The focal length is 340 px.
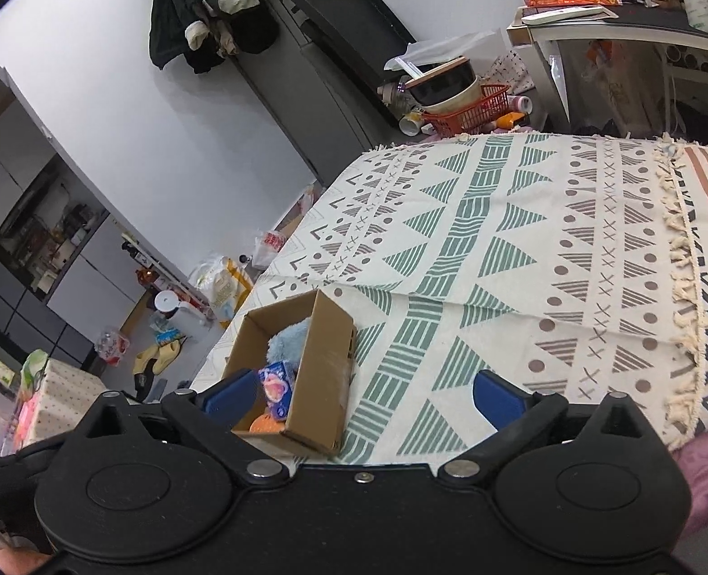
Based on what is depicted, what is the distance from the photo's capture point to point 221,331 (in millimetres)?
1533

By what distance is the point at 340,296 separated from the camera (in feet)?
1.77

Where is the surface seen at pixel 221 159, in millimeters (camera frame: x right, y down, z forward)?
(-647, -621, 1463)

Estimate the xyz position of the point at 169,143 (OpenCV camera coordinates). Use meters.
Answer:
(-0.838, -0.653, 1.260)

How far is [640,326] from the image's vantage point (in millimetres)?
261

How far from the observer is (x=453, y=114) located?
63.2 cm

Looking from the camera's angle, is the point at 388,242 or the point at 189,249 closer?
the point at 388,242

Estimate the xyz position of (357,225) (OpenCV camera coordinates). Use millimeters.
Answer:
(7, -121, 652)

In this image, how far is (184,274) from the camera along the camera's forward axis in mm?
1425

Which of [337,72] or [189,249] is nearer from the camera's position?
[337,72]

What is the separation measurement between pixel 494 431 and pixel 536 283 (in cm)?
18.6

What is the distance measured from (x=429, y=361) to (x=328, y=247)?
1.145 feet

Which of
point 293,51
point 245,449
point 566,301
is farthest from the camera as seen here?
point 293,51

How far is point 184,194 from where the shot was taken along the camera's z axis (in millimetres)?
1365

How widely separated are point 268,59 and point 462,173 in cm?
126.3

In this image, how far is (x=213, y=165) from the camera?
144.3 centimetres

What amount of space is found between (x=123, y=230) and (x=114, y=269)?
90.5cm

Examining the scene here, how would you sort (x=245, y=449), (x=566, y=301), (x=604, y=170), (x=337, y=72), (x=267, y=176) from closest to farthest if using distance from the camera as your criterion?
(x=245, y=449)
(x=566, y=301)
(x=604, y=170)
(x=337, y=72)
(x=267, y=176)

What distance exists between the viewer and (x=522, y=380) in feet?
1.02

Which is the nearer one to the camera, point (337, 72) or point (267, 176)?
point (337, 72)

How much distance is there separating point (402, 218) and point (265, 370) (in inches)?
13.95

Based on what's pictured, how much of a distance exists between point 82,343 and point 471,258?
3.21 meters

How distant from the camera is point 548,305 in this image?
0.34 m
